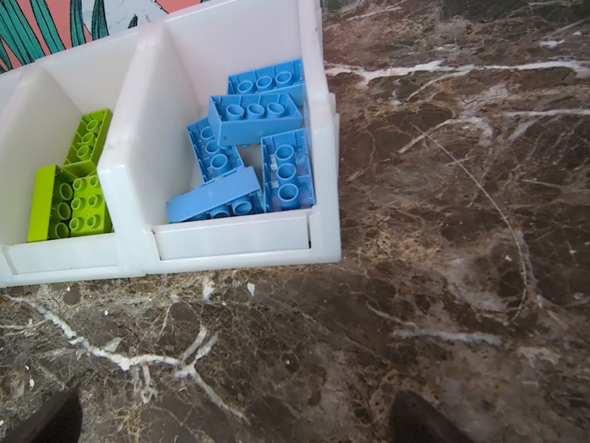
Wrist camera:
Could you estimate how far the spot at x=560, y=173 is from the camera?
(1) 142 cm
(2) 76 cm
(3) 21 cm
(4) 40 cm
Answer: (3)
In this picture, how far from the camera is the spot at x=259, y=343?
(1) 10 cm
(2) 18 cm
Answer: (2)
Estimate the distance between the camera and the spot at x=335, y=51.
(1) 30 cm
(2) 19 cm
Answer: (1)
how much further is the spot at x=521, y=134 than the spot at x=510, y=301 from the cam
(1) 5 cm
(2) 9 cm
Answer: (1)
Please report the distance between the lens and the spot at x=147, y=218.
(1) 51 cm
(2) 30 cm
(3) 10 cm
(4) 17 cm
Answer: (4)
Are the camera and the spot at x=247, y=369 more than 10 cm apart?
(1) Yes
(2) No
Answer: (1)
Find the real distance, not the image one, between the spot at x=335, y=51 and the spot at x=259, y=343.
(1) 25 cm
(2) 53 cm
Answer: (1)
